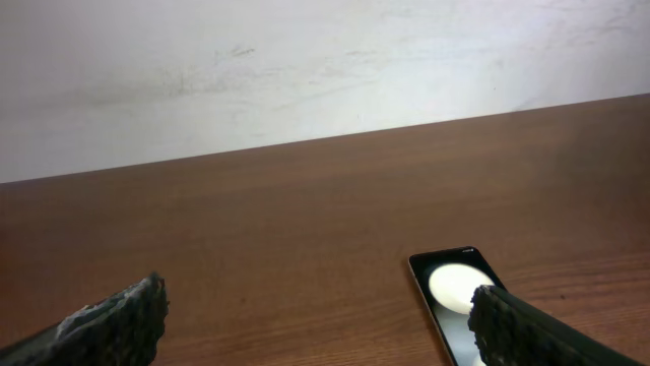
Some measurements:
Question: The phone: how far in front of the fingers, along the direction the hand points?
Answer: Looks like 16.8 centimetres.

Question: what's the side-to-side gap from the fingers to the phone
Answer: About 11.6 centimetres to the right.

